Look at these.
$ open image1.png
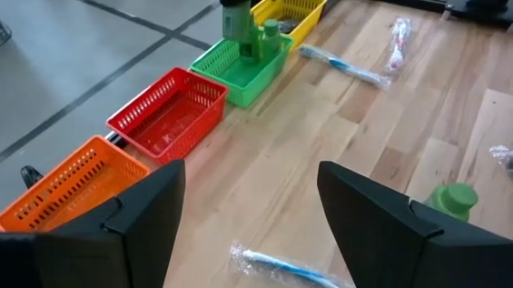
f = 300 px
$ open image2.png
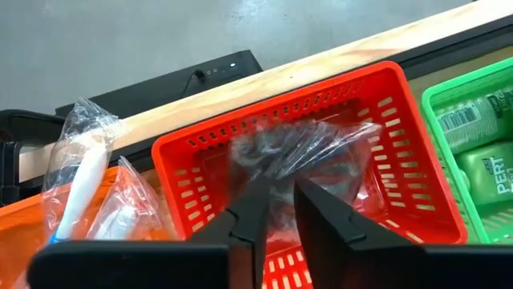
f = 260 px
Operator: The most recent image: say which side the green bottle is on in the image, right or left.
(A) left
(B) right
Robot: (B)
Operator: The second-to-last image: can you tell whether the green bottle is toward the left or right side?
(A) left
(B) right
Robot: (B)
